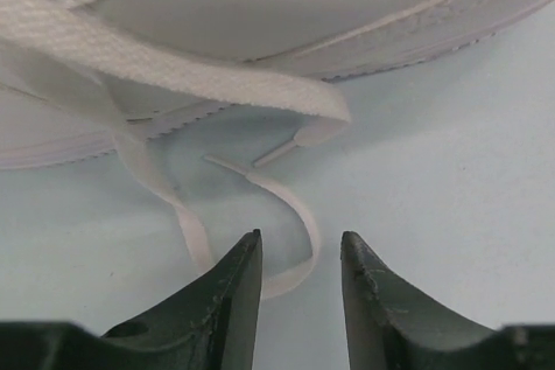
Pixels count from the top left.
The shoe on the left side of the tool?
yes
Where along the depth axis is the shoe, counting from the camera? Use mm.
73 millimeters
